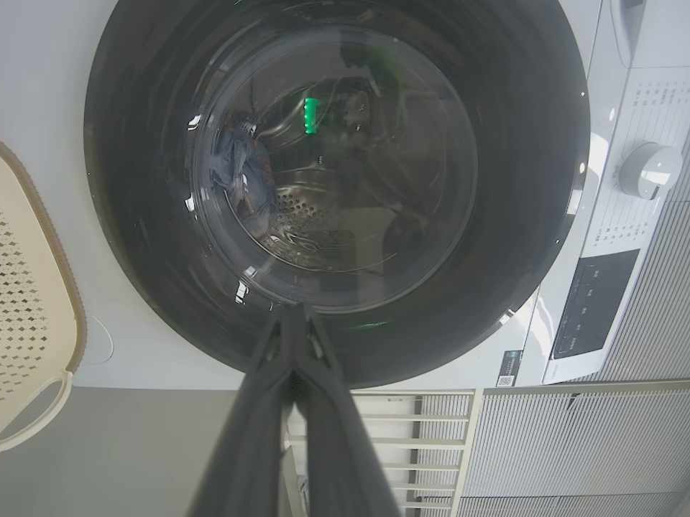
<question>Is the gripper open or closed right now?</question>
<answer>The gripper looks closed, with its fingertips together.</answer>
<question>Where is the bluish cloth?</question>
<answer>inside the washing machine</answer>
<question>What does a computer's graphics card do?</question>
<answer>It processes and produces the images shown on the screen.</answer>
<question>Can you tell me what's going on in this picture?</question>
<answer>A gripper is in front of a white front-loading washing machine with a big round dark door, and part of a cream perforated basket shows at the side.</answer>
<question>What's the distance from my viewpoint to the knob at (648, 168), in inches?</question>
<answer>Somewhere near 15.0 in.</answer>
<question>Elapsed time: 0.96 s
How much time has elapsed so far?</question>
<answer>0.96 s have elapsed.</answer>
